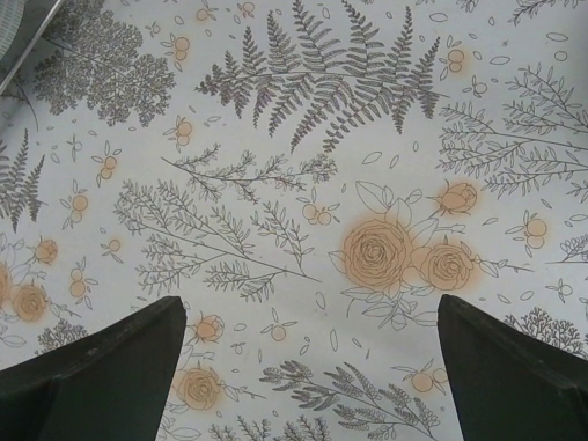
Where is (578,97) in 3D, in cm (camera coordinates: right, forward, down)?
(15.5, 24.4, -6.7)

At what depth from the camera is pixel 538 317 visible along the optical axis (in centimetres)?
23.6

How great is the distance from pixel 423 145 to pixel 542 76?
2.92 inches

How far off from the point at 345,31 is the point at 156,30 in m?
0.14

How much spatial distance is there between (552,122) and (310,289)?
0.17 meters

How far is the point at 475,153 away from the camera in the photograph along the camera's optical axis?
0.841 ft

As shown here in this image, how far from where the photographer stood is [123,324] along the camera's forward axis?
114 mm

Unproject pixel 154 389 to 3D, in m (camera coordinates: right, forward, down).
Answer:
(-0.037, 0.120, 0.045)

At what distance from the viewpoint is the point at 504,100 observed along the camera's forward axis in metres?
0.26

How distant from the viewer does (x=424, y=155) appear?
264 mm

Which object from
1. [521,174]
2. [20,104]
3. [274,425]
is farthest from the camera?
[20,104]

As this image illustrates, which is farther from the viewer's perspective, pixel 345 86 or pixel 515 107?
pixel 345 86

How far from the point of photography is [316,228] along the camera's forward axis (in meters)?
0.28

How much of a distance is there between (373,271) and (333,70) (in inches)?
5.00

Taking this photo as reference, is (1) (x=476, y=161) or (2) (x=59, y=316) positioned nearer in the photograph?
(1) (x=476, y=161)

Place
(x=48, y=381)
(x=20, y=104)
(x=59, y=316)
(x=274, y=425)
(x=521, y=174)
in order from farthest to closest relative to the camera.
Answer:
(x=20, y=104)
(x=59, y=316)
(x=274, y=425)
(x=521, y=174)
(x=48, y=381)

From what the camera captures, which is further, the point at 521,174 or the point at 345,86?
the point at 345,86

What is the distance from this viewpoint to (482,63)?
26.2cm

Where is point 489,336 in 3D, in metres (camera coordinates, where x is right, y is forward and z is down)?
(0.045, 0.101, 0.027)

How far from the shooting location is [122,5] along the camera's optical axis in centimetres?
34.0

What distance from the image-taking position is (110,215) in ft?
1.05

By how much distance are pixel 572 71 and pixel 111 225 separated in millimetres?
301

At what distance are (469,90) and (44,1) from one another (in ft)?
1.05
